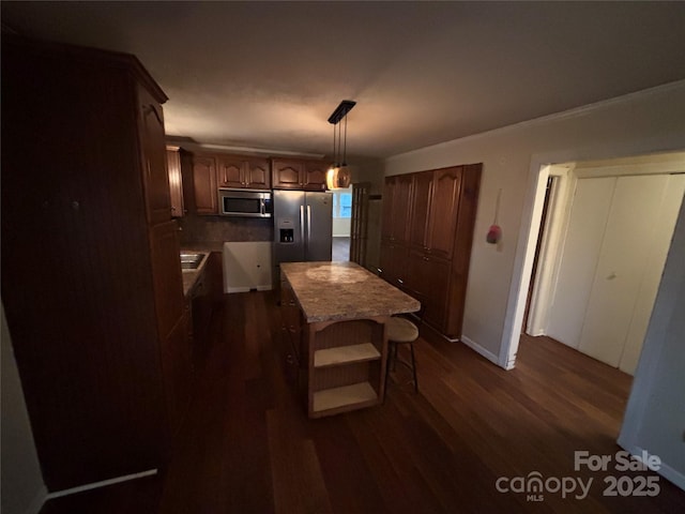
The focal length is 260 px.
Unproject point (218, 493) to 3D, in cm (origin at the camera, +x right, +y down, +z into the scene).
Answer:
(-67, 129, 144)

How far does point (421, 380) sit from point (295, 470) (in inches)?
52.4

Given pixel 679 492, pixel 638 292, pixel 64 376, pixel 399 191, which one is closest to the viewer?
pixel 64 376

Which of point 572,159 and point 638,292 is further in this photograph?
point 638,292

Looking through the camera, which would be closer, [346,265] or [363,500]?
[363,500]

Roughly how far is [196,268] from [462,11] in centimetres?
300

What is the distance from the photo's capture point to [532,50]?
125 cm

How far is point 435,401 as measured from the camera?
220cm

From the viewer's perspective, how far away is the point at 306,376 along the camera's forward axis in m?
2.03

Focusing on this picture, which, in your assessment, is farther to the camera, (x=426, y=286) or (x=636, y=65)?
(x=426, y=286)

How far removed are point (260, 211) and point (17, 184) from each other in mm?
3021

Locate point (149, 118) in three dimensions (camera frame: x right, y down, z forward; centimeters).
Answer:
(-99, -71, 136)

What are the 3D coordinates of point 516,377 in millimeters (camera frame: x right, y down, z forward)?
(1675, 1159, 2539)

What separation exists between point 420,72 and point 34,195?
196 centimetres

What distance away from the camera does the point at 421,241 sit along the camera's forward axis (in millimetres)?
3432

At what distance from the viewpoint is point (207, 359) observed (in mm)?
2648

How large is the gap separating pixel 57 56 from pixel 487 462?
9.99 ft

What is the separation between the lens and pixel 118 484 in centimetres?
147

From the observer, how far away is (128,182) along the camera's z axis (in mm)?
1229

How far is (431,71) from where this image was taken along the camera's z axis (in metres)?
1.48

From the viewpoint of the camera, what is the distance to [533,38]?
3.76 ft

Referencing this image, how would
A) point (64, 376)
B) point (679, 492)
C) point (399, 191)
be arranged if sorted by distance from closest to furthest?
point (64, 376) → point (679, 492) → point (399, 191)

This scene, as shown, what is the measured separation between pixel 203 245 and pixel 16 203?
3.11 meters
